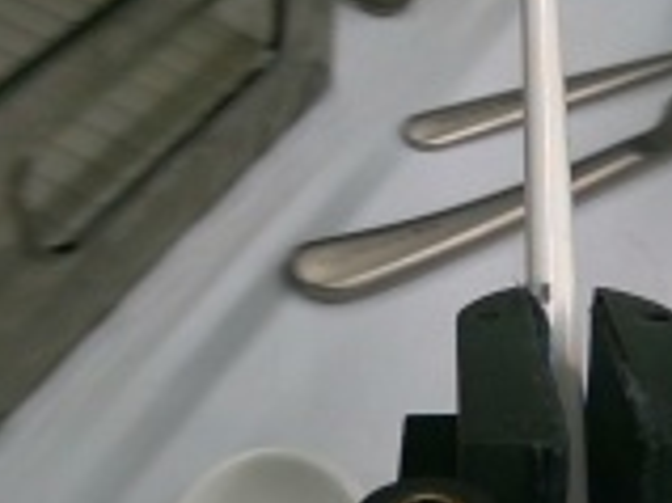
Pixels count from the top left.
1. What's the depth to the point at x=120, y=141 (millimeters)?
196 millimeters
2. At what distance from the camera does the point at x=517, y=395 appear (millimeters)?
80 millimeters
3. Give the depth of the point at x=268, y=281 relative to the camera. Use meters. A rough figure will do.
0.23 meters
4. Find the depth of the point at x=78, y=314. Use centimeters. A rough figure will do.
21 centimeters
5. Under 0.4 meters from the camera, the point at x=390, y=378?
yes
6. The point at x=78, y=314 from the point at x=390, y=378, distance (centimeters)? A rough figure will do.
7 centimeters
